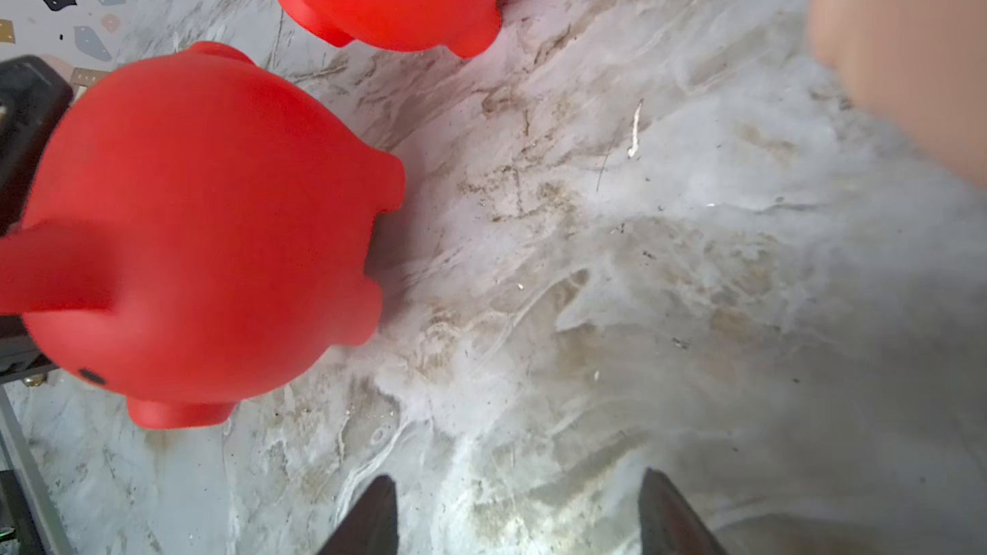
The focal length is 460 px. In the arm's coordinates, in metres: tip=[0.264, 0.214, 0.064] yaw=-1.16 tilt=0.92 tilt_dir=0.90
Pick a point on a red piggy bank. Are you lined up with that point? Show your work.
Red piggy bank: at (177, 264)
Where the gripper would land if lowered vertically: (611, 469)
Error right in the picture ≈ -0.080 m
Error up in the picture ≈ 0.048 m
Picture right, in the arm's axes = (cos(yaw), sin(yaw)) = (cos(-1.16), sin(-1.16)) = (0.399, -0.917)
Picture up, in the arm's axes = (-sin(yaw), cos(yaw)) = (0.917, 0.399)
Move = error right * picture right + error up * picture up = -0.080 * (0.399, -0.917) + 0.048 * (0.917, 0.399) = (0.012, 0.093) m
Target = tip + move = (0.264, 0.214) + (0.012, 0.093) = (0.276, 0.307) m
Length of the move = sqrt(0.012^2 + 0.093^2) = 0.094 m
Lined up (within 0.02 m)? 0.094 >= 0.02, so no
